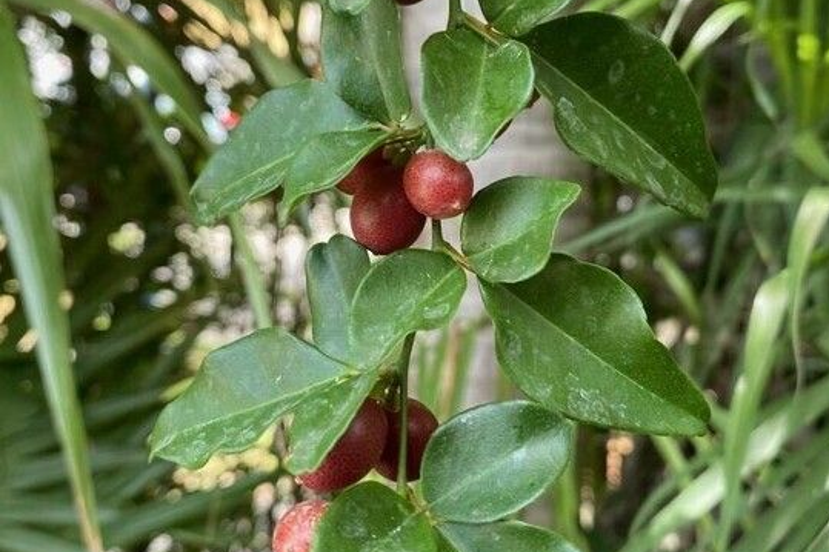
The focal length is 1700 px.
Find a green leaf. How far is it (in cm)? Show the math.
Location: (591, 351)
Edge pixels: (482, 283), (702, 431)
Apparent span = √((702 − 482)² + (431 − 283)²) = 265 px
True span ≈ 4.1 cm
Distance = focal length × true span ÷ apparent span = 1700 × 4.1 ÷ 265 = 26.3 cm
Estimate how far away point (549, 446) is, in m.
0.265
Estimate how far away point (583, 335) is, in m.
0.265
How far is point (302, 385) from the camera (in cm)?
26.6
